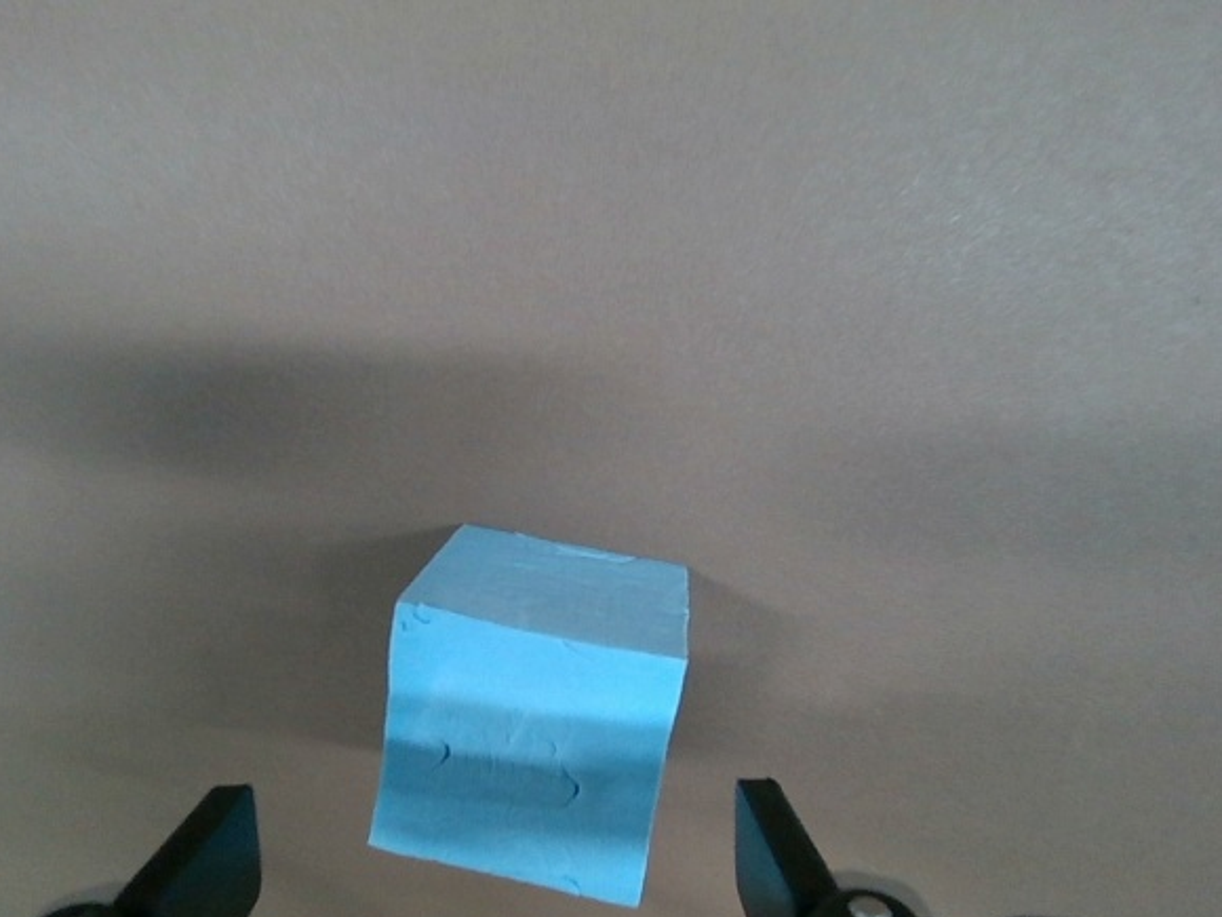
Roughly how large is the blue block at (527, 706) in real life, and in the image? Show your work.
Real size ≈ 7.8 cm
Endpoints: (495, 873), (559, 544)
Size in pixels = √((559 - 495)² + (873 - 544)²) = 335 px
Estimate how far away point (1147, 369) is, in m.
0.185
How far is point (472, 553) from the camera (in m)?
0.194
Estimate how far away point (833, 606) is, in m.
0.209
